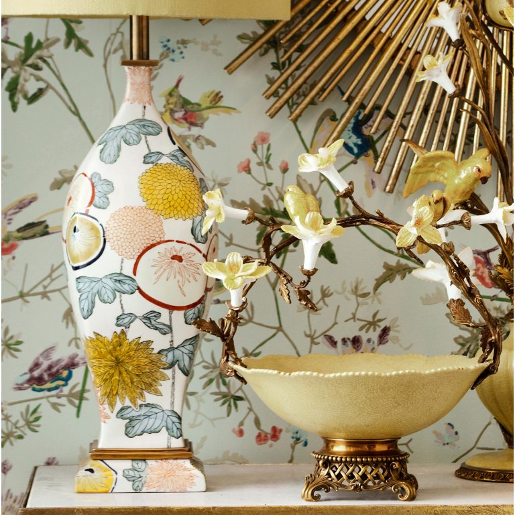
In real life, the scalloped bowl rim at (363, 372) is about 0.28 m long.
The longest side of the square ceramic lamp foot at (141, 471) is approximately 0.14 m.
A gripper closing on the lamp rod at (139, 43) needs an opening of about 0.02 m.
End to end, the white vase with floral pattern at (139, 294) spans about 0.48 m.
